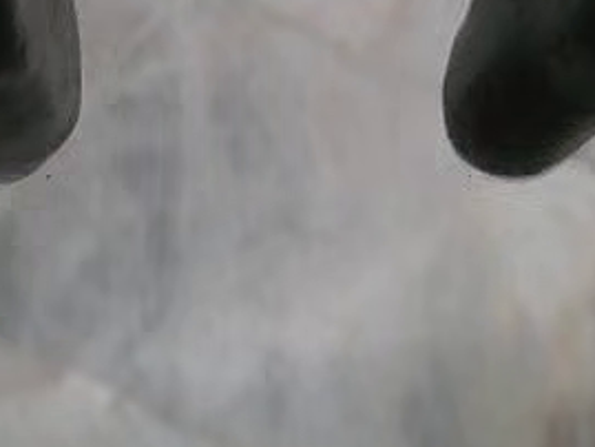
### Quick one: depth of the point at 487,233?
Approx. 684 millimeters.

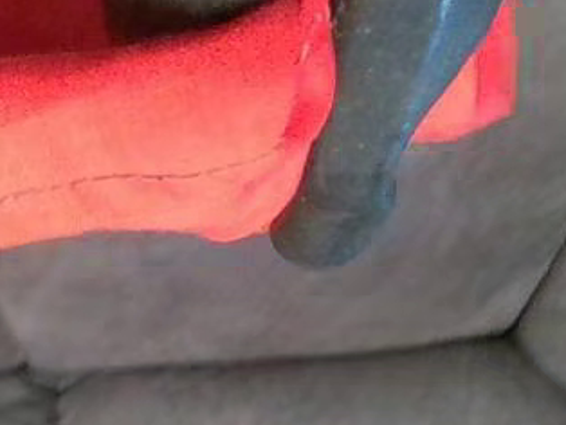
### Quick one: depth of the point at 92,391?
Approx. 677 millimeters.

